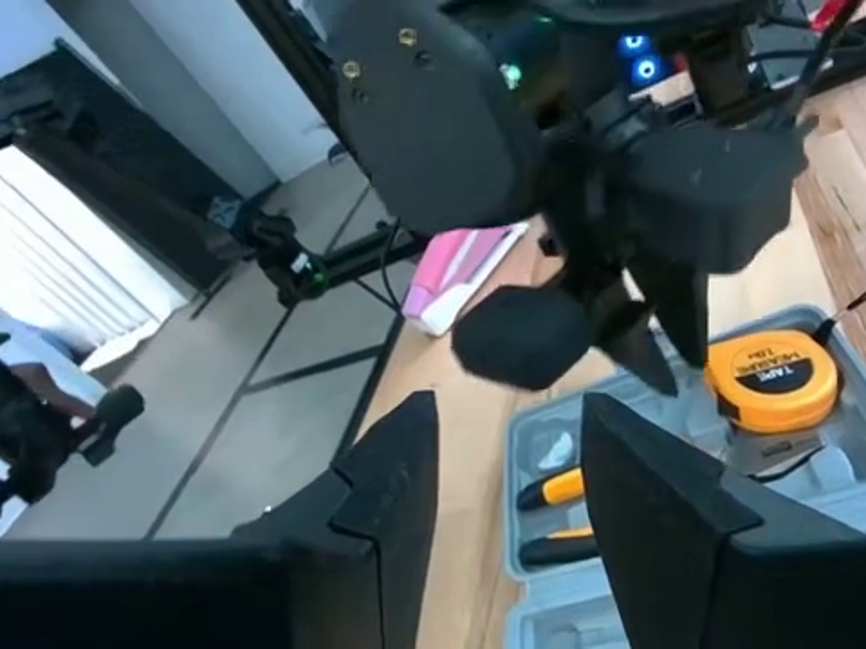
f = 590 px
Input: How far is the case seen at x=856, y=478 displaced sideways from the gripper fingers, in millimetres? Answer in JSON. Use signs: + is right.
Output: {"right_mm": 161}
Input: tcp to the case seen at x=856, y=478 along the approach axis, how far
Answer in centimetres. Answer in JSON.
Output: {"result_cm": 12.2}
